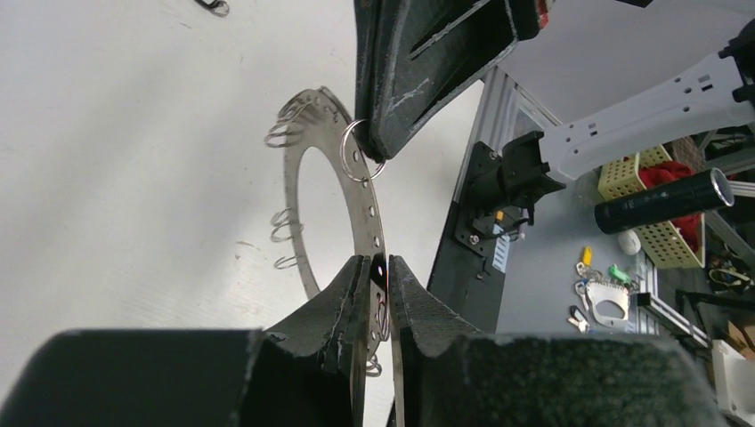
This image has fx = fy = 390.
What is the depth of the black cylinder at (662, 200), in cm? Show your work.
True size ≈ 6.4 cm
Edge pixels: (659, 186), (667, 220)
Size in pixels = √((667 − 659)² + (220 − 186)²) = 35 px
Distance from the camera = focal length × true size ÷ size in pixels = 390 × 6.4 ÷ 35 = 71.3 cm
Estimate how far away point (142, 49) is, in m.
0.409
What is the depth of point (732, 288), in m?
2.888
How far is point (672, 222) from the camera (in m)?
0.838
